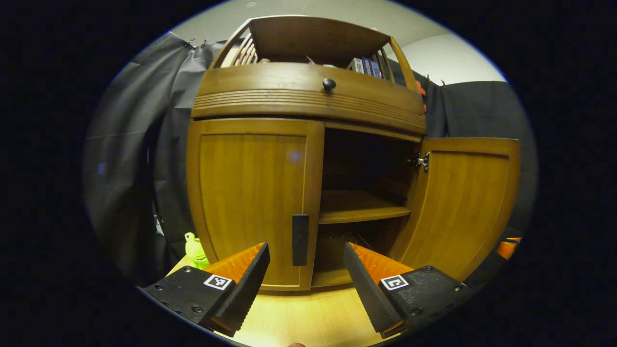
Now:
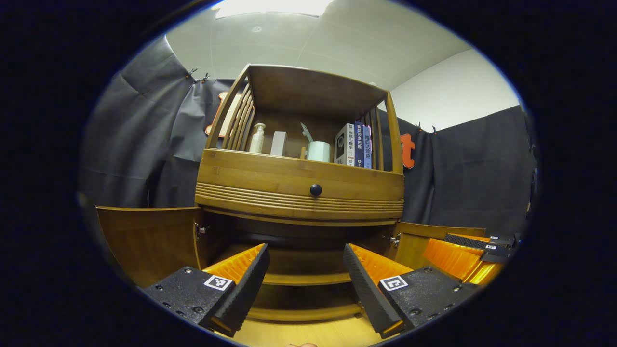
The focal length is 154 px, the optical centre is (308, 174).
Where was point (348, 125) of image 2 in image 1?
[355, 59]
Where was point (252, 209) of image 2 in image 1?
[256, 109]
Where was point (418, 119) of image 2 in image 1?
[426, 72]
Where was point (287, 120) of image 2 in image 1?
[291, 61]
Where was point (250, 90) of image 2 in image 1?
[251, 39]
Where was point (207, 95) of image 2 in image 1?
[207, 54]
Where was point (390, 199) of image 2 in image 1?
[412, 111]
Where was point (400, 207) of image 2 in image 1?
[424, 123]
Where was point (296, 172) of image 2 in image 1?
[305, 74]
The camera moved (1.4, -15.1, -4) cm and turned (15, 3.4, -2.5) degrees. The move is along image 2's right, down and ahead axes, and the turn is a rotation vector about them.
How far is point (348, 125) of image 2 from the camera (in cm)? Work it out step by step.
Same point in image 1: (355, 59)
Lens distortion: too large to triangulate
Depth ~ 63.4 cm
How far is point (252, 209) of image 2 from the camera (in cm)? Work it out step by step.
Same point in image 1: (256, 109)
Lens distortion: too large to triangulate
Depth ~ 29.8 cm
